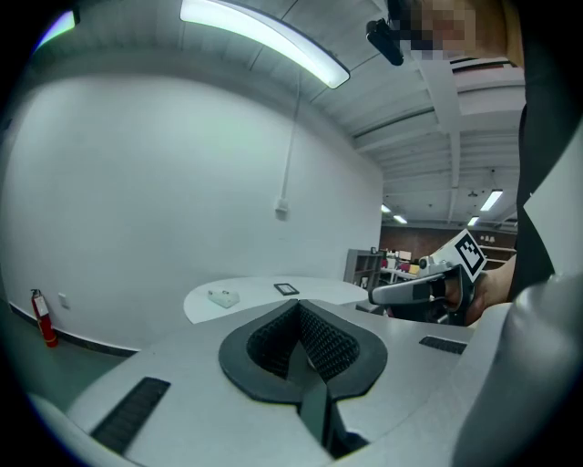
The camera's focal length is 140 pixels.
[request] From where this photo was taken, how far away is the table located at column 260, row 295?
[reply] Looks like 0.702 m.
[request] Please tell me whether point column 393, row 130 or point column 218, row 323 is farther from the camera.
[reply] I'd go with point column 393, row 130.
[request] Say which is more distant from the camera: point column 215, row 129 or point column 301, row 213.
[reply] Point column 301, row 213, I'd say.
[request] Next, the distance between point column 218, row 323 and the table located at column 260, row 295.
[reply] I'd say 0.703 m.
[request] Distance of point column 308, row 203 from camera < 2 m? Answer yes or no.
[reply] Yes.
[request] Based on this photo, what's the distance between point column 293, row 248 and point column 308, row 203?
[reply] It's about 0.411 m.
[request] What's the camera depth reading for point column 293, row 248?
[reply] I'd estimate 1.142 m.
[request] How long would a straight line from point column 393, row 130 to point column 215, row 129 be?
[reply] approx 1.740 m
